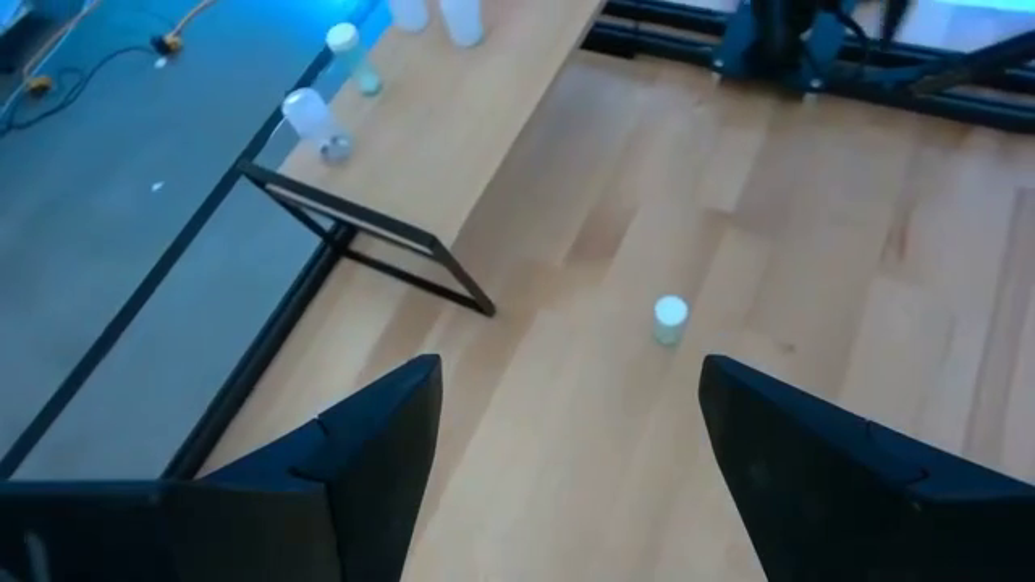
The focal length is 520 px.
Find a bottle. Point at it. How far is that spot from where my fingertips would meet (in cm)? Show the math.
Where the fingertips would meet: at (571, 387), depth: about 11.0 cm
Bottle: at (303, 107), depth: about 41.9 cm
Ahead = object depth - fingertip depth = 41.9 - 11.0 = 30.9 cm
Right of the fingertips: about -18.7 cm
Down from the fingertips: about -17.1 cm
Straight-line distance = sqrt(ahead^2 + right^2 + down^2) = sqrt(30.9^2 + (-18.7)^2 + (-17.1)^2) = 40.0 cm
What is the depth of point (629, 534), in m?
0.435
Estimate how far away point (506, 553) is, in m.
0.445
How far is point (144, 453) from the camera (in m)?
1.476
